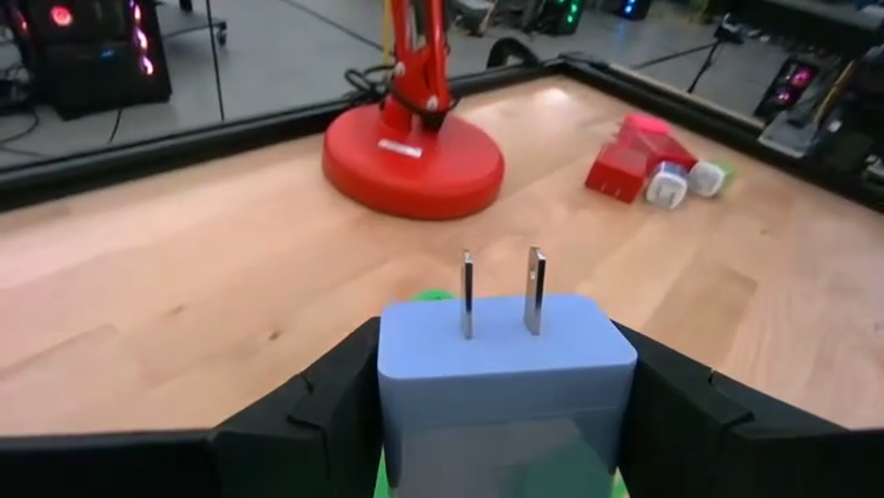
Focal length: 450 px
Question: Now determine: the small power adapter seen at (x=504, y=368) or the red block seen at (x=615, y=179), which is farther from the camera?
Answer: red block

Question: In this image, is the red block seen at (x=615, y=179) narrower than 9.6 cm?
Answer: yes

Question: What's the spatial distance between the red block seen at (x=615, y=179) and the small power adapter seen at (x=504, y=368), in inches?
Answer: 13.8

